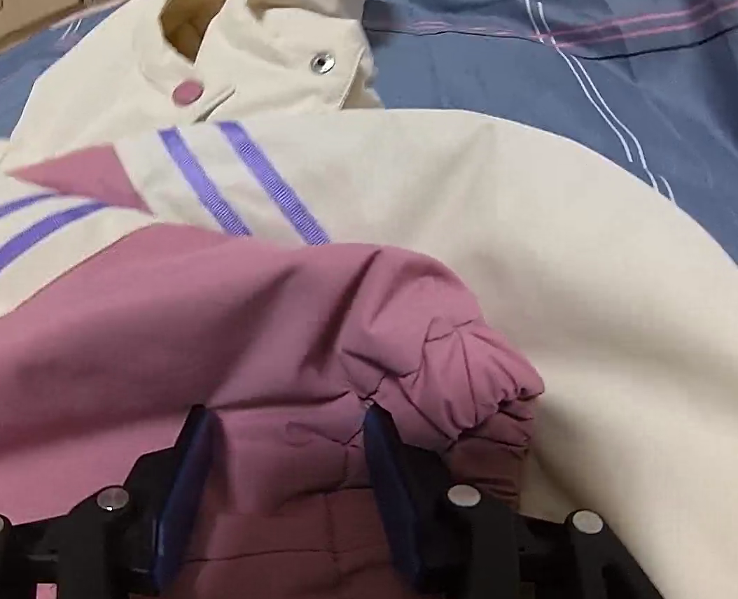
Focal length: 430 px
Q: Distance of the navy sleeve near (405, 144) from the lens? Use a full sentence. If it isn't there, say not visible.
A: not visible
Q: I want to know how far the pink sleeve near (226, 355) is from the camera. Use a full sentence. If it isn't there, say not visible.
A: The z-distance from the camera to the pink sleeve near (226, 355) is 10.3 cm.
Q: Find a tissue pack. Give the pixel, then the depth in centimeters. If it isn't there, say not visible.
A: not visible
